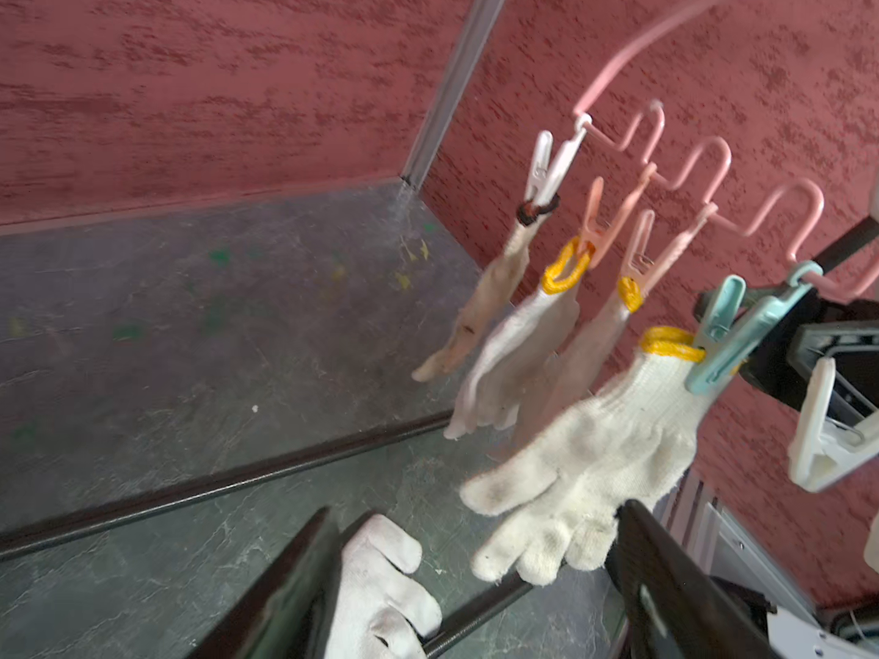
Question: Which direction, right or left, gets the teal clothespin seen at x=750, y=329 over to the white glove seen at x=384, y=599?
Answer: Left

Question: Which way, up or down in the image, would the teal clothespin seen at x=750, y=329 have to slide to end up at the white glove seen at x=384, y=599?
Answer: Down

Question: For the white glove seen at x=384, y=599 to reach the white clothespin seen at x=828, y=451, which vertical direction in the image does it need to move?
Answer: Up

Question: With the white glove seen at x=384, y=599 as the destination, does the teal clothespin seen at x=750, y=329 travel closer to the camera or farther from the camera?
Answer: Farther

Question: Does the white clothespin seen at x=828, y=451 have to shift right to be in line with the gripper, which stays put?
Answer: No

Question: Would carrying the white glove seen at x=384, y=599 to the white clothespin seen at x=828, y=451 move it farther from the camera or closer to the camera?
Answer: Closer

